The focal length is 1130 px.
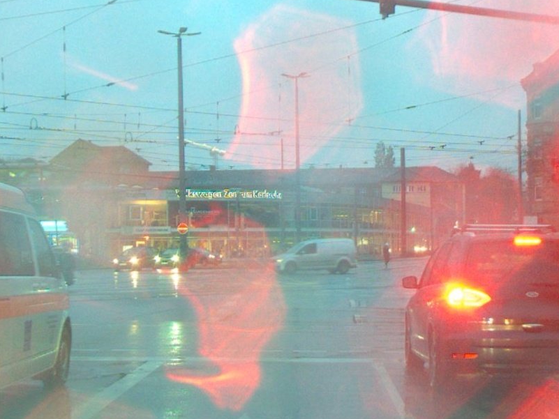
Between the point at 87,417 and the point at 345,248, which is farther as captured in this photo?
the point at 345,248

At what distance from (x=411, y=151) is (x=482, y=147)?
129 cm

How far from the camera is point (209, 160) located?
222ft

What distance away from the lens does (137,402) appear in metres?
11.3

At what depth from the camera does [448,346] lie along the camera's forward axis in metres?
11.8

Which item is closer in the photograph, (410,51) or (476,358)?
(476,358)

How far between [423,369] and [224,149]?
56.2 metres

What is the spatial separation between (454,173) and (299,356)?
573 cm

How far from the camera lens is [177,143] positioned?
220 ft

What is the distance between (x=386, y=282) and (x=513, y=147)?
29.4 ft

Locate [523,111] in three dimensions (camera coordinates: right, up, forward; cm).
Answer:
(435, 167, 2020)

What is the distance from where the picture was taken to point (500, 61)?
20.2 m

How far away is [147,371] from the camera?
45.5ft

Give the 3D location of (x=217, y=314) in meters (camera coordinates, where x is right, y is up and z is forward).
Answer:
(-3.73, -6.02, 67.37)

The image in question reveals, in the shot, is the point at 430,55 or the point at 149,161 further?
the point at 149,161

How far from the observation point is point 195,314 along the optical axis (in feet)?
221

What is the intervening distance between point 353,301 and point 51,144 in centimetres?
946

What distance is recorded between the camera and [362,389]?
11.9m

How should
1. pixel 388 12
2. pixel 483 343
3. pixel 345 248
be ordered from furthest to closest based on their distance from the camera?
1. pixel 345 248
2. pixel 388 12
3. pixel 483 343

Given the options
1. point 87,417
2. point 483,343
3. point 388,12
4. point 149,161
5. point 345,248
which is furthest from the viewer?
point 149,161

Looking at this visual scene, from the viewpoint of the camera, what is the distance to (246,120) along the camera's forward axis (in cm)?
6755

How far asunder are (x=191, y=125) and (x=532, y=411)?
56.7 m

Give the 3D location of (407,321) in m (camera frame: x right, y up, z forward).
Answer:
(1.35, -1.13, 11.88)
